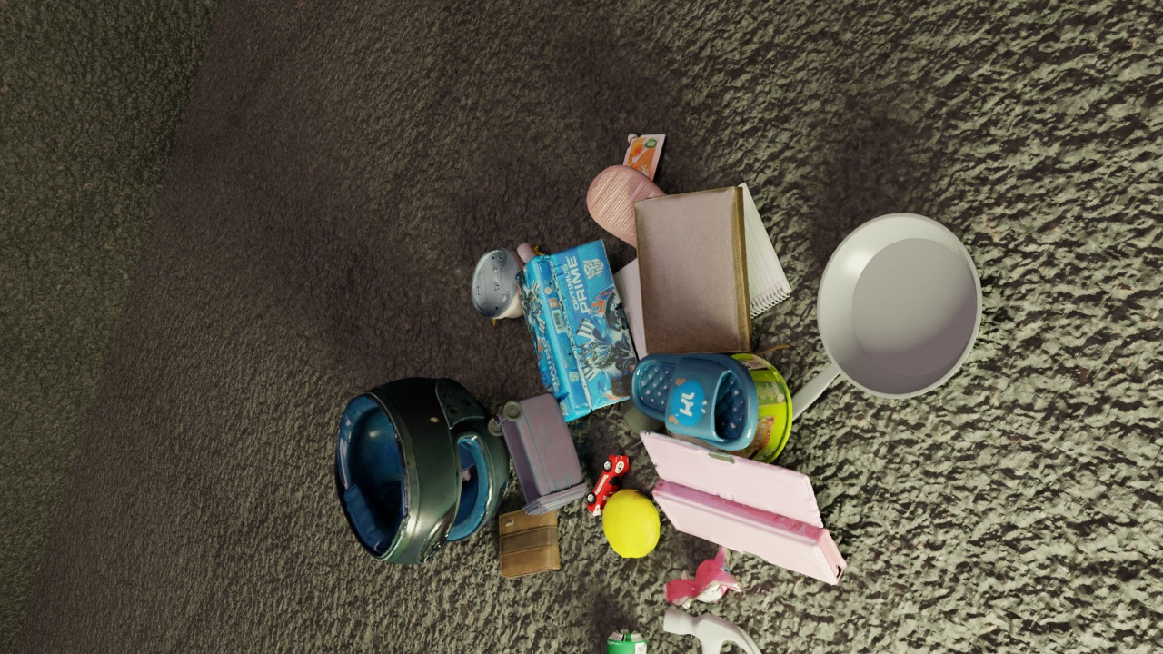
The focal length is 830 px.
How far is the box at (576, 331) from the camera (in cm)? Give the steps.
Opposite edges: (555, 252), (600, 408)
Actual span ≈ 23.9 cm
Span in the image = √((600 − 555)² + (408 − 252)²) = 162 px
Depth = focal length × actual span ÷ span in the image = 830 × 23.9 ÷ 162 = 122.5 cm
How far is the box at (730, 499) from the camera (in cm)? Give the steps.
Opposite edges: (652, 493), (845, 560)
Actual span ≈ 23.8 cm
Span in the image = √((845 − 652)² + (560 − 493)²) = 204 px
Depth = focal length × actual span ÷ span in the image = 830 × 23.8 ÷ 204 = 96.8 cm
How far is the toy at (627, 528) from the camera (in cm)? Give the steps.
Opposite edges: (630, 489), (630, 557)
Actual span ≈ 9.5 cm
Span in the image = 557 − 489 = 68 px
Depth = focal length × actual span ÷ span in the image = 830 × 9.5 ÷ 68 = 116.0 cm
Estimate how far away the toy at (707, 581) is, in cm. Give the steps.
Opposite edges: (665, 598), (728, 570)
Actual span ≈ 8.7 cm
Span in the image = √((728 − 665)² + (598 − 570)²) = 69 px
Depth = focal length × actual span ÷ span in the image = 830 × 8.7 ÷ 69 = 104.7 cm
